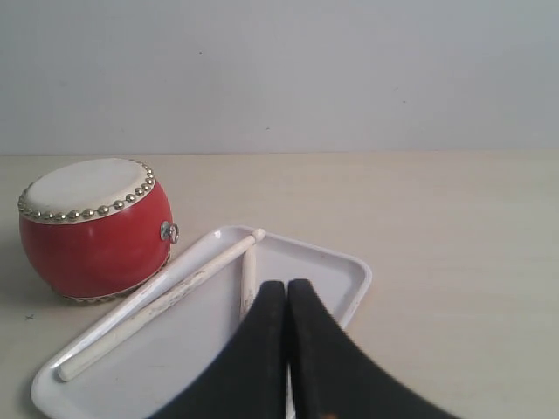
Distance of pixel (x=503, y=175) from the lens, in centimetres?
Estimated at 59.2 cm.
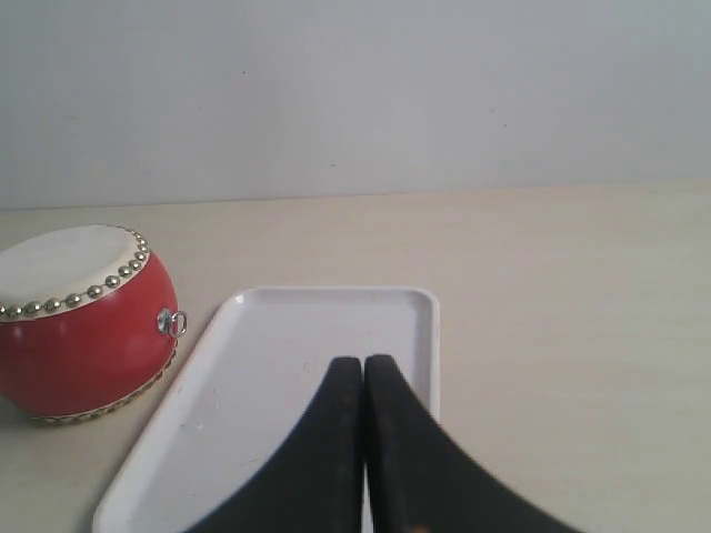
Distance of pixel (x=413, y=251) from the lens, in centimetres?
Estimated at 55.6 cm.
